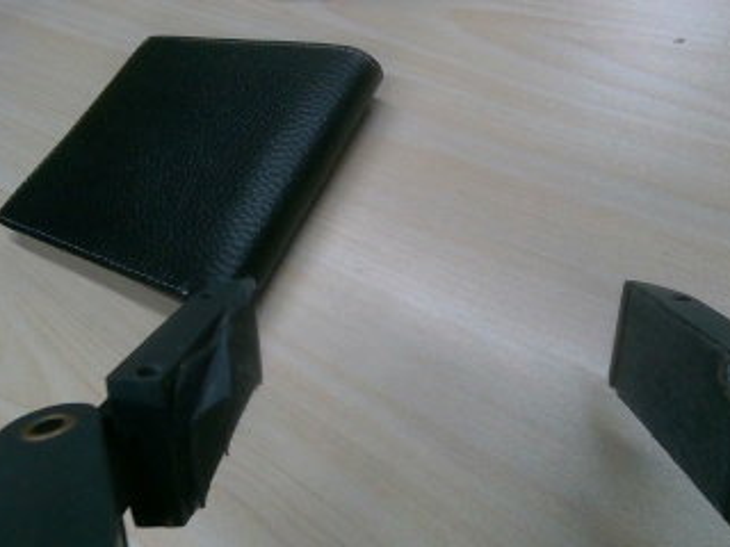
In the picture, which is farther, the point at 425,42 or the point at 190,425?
the point at 425,42

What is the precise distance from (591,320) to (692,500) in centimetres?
4.6

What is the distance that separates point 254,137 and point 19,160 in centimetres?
12.0

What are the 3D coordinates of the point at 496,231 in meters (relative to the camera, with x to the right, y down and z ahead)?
(0.039, -0.013, 0.147)

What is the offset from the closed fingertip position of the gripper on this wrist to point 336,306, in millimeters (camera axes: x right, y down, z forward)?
(-23, 3, 36)

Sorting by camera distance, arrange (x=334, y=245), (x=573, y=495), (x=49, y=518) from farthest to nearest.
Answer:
(x=334, y=245), (x=573, y=495), (x=49, y=518)

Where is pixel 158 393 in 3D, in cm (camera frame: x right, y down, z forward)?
(-2.6, 1.5, 6.4)

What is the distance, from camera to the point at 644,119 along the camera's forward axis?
152 millimetres

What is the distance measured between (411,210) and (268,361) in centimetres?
6.4

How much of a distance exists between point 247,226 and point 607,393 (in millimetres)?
109

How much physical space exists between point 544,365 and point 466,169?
6.8 centimetres

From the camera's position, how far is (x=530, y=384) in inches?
4.89

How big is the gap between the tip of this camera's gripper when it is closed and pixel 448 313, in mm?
29

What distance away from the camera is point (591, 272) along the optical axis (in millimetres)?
134

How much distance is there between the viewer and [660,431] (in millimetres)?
81

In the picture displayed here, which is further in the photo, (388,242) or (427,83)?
(427,83)

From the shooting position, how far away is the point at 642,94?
0.511 ft

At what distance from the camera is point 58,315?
0.561 ft

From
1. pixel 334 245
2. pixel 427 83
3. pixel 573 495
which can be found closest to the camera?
pixel 573 495

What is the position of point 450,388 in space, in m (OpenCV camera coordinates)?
(0.022, 0.030, 0.129)

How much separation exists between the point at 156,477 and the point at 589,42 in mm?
186

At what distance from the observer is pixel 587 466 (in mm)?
113

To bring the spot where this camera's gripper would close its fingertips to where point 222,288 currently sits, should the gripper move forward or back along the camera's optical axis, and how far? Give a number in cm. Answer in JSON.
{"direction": "back", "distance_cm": 1.9}

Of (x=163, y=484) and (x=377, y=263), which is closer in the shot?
(x=163, y=484)

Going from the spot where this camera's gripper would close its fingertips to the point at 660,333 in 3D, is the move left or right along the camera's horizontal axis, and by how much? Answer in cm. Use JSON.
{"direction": "right", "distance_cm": 3.5}

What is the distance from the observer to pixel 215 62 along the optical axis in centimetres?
19.0

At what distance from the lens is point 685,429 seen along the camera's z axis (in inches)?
2.94
